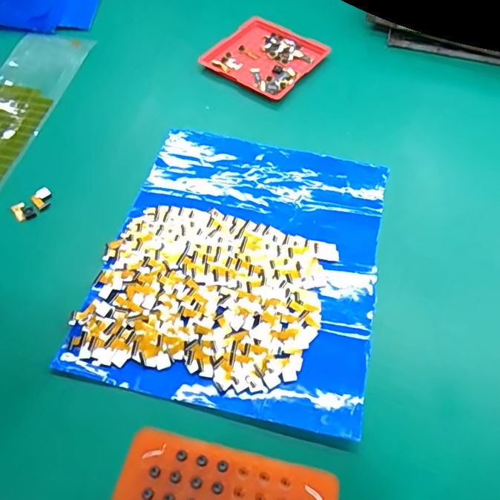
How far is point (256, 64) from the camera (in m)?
0.47
